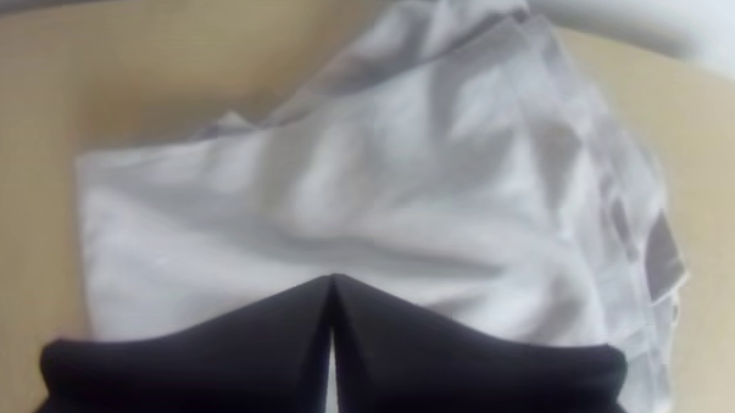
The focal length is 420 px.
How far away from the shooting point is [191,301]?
0.546 ft

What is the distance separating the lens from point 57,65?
282mm

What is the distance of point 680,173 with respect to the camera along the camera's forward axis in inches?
8.89

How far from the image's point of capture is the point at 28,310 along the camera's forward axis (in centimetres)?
20.2

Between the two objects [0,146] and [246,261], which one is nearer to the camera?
[246,261]

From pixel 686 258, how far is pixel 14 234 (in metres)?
0.46

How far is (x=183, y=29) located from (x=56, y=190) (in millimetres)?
157

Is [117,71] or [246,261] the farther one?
[117,71]

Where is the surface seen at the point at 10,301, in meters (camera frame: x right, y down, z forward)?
(-0.241, 0.072, 0.203)

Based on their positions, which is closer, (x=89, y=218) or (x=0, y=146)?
(x=89, y=218)

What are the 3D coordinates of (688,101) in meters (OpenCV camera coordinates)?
(0.250, -0.074, 0.246)

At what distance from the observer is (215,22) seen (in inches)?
11.19

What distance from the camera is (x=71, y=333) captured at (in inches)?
7.89

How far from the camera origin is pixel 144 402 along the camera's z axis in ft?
0.12

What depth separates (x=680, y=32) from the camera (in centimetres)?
35.0

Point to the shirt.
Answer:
(361, 188)

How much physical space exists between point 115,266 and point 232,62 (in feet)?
0.53

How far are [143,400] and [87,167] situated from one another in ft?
0.61
